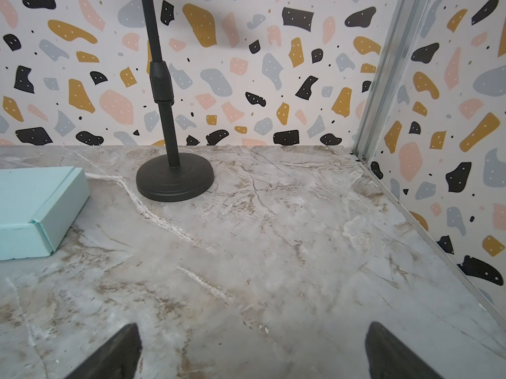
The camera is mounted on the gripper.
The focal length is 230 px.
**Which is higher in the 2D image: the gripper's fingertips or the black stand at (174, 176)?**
the black stand at (174, 176)

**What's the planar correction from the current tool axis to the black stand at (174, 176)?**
left 10.9 centimeters; down 3.0 centimeters

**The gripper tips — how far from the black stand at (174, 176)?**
approx. 27.7 centimeters

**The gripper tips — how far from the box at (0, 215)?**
approx. 28.1 centimeters

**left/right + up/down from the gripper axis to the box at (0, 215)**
left 24.4 centimeters; down 2.4 centimeters

